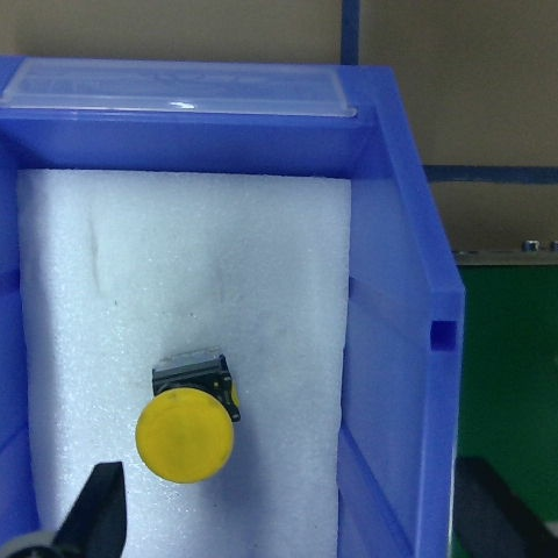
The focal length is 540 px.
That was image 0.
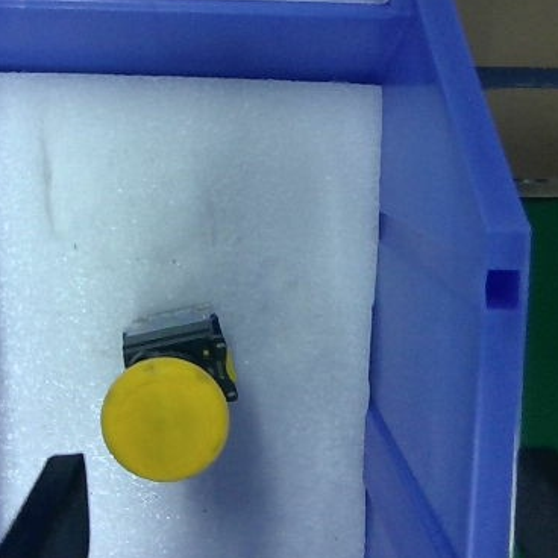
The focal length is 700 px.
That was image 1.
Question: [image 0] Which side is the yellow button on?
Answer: left

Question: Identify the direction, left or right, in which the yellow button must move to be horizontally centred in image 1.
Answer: right

